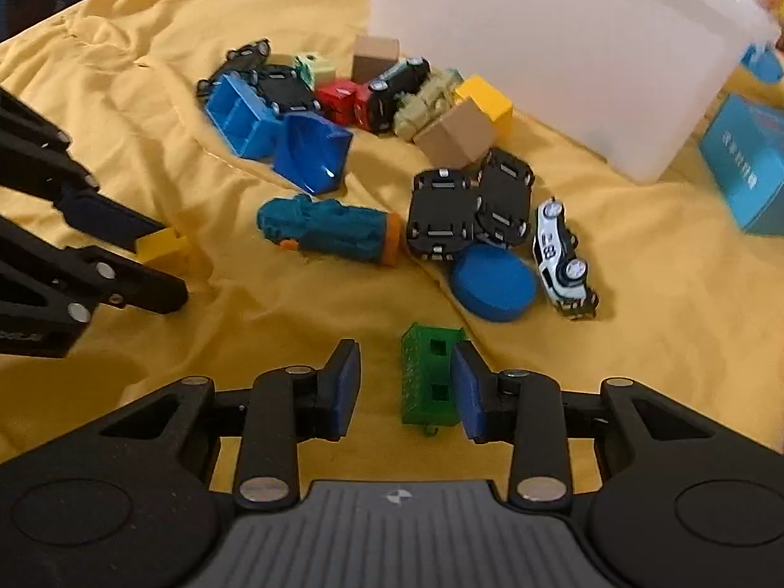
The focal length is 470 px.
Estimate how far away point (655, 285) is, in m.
0.229
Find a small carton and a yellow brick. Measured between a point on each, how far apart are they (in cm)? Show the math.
Small carton: pixel (776, 185), depth ~ 25.8 cm
Yellow brick: pixel (476, 88), depth ~ 27.0 cm
Difference in the image plane ~ 22.5 cm
Depth difference = 27.0 - 25.8 = 1.2 cm
Straight-line distance = sqrt(difference in the image plane**2 + depth difference**2) = sqrt(22.5**2 + 1.2**2) = 22.5 cm
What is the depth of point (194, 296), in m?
0.182
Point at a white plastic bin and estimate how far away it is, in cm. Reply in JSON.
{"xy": [606, 33], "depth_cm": 23.6}
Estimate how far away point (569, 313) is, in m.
0.205
